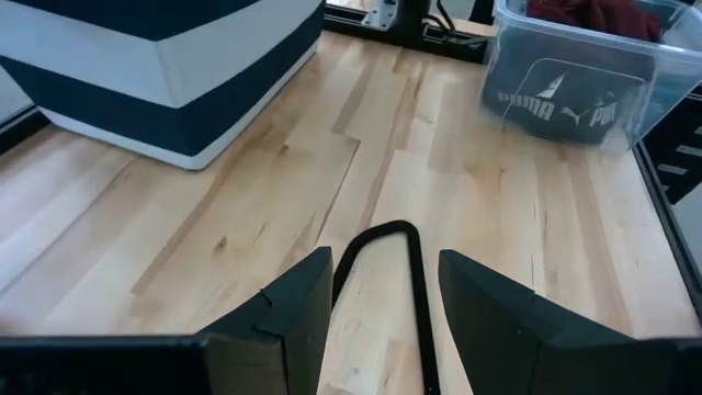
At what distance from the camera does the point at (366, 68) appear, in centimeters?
65.1 centimeters.
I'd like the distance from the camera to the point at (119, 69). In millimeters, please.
342 millimeters.
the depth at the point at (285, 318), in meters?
0.064 meters.
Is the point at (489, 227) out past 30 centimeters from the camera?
Yep.
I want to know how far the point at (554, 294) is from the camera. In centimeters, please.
39.2 centimeters.
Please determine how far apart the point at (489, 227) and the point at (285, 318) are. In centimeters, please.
41.7 centimeters.
